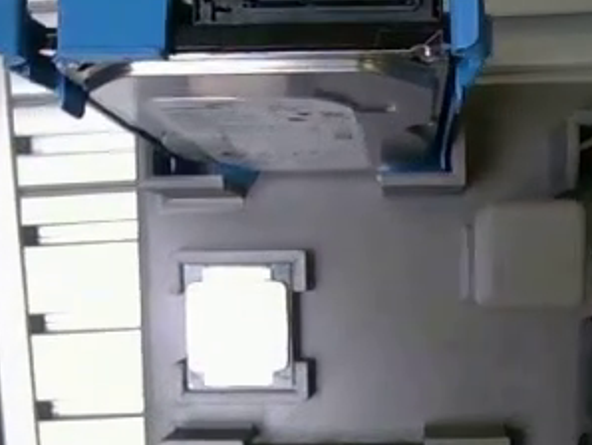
The estimated width of the square silver processor at (239, 293) is 0.046 m.
Judging by eye, the square silver processor at (239, 293) is 0.328 m from the camera.
